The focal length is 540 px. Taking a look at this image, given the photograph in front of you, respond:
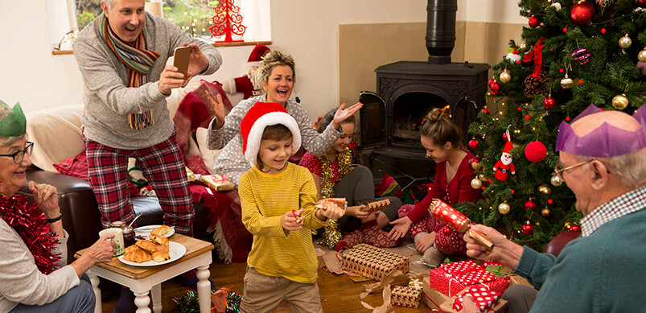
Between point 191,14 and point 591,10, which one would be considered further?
point 191,14

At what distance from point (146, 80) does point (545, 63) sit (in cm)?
193

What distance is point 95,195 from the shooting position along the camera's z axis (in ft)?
8.76

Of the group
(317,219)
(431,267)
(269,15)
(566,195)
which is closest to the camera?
(317,219)

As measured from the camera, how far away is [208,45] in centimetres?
283

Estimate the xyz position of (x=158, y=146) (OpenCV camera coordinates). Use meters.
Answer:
(-0.82, -0.05, 2.67)

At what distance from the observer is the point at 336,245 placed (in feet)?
11.1

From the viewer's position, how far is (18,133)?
1.81 meters

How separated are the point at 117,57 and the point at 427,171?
2838mm

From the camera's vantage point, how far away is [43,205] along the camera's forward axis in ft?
6.86

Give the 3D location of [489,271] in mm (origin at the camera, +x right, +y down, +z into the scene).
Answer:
(815, 563, 2635)

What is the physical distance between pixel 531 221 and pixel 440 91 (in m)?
1.63

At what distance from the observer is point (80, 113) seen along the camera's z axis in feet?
11.3

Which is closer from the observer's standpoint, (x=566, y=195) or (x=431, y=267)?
(x=566, y=195)

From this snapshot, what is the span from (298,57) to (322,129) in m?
1.34

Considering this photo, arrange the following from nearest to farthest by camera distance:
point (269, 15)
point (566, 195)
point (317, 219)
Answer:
point (317, 219) < point (566, 195) < point (269, 15)

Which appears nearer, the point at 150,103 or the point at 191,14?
the point at 150,103

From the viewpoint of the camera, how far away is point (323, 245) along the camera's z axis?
11.4 ft

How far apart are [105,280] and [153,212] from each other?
1.40 ft

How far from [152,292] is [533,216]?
1.93 m

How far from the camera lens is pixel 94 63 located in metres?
2.39

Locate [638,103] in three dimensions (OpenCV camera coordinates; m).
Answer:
(1.30, -0.22, 2.22)

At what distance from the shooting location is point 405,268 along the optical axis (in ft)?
10.0
